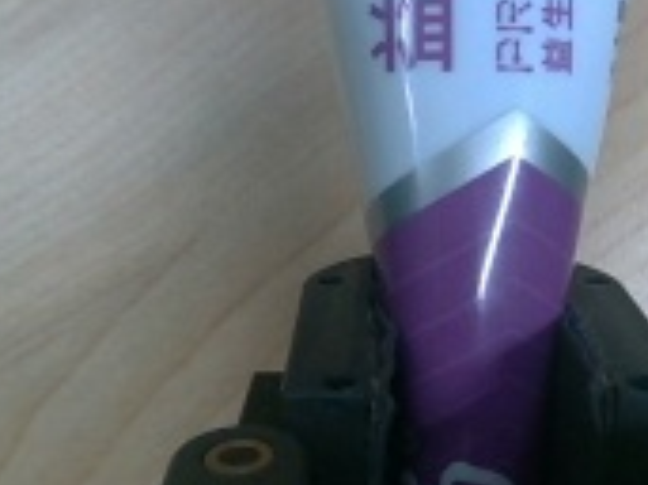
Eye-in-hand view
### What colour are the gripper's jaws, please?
Black

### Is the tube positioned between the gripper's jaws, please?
Yes, it is

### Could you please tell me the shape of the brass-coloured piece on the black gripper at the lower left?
A round ring

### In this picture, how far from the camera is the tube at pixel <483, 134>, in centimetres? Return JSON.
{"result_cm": 8.3}

